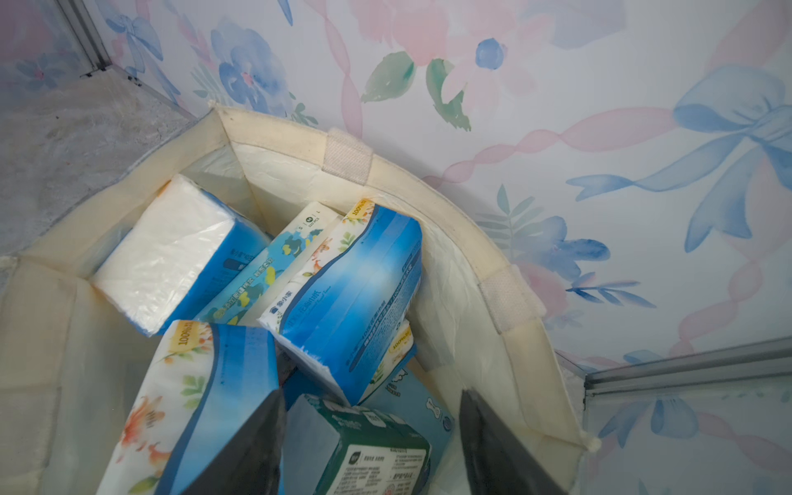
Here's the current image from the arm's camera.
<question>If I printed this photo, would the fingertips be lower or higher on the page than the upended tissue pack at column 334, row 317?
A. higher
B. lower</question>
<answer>B. lower</answer>
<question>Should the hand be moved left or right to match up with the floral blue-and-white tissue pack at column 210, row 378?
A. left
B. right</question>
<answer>A. left</answer>
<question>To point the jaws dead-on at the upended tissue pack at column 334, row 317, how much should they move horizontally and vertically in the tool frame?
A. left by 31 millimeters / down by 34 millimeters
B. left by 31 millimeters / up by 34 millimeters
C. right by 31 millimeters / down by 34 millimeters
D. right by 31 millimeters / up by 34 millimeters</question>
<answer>A. left by 31 millimeters / down by 34 millimeters</answer>
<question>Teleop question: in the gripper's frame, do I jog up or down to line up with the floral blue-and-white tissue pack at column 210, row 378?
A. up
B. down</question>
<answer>B. down</answer>
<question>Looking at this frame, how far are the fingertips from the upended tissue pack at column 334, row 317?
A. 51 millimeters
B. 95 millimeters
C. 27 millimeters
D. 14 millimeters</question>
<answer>B. 95 millimeters</answer>
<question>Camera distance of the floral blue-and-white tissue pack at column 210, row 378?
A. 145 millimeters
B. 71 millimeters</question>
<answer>A. 145 millimeters</answer>
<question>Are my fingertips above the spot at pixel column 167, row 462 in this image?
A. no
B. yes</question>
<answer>B. yes</answer>
